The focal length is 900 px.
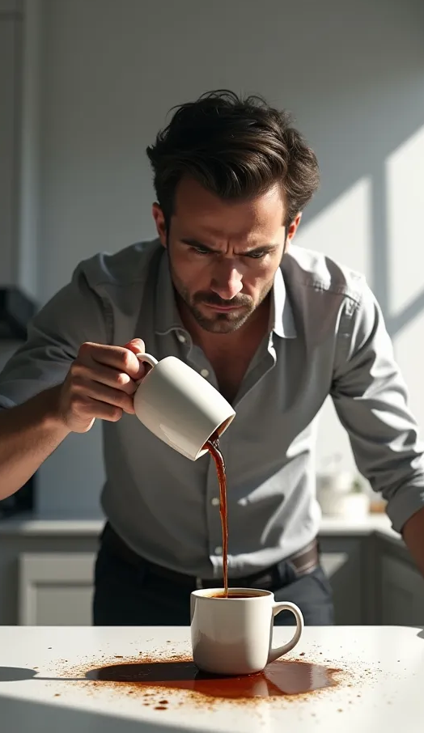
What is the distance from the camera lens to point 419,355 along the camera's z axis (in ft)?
11.7

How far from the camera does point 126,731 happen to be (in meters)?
0.85

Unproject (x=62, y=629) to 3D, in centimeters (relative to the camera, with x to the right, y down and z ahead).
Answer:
(-21, 38, 129)

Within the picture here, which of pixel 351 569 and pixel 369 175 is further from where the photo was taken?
pixel 369 175

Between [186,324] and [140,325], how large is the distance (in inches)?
3.5

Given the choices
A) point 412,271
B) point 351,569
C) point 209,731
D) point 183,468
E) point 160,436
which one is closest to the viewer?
point 209,731

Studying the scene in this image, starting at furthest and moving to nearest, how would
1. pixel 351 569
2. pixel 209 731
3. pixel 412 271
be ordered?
pixel 412 271
pixel 351 569
pixel 209 731

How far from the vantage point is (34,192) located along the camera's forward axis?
3.47m

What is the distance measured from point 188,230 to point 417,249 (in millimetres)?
2340

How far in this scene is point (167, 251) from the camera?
5.72ft

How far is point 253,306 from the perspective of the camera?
1.46 metres

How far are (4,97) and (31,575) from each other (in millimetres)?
1681

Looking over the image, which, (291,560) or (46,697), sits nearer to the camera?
(46,697)

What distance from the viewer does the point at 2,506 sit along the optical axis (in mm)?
3317

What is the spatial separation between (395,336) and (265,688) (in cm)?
271

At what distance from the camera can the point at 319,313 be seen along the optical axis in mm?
1708

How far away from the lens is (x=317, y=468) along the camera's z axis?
3524 millimetres

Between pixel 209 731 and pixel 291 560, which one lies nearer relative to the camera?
pixel 209 731

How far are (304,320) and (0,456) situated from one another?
67cm

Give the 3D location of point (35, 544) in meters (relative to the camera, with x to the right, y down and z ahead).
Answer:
(-0.57, 0.58, 2.92)

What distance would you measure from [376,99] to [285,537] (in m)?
2.44

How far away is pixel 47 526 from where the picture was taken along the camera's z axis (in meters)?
2.89

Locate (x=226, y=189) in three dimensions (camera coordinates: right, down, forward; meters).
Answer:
(0.02, -0.28, 1.40)
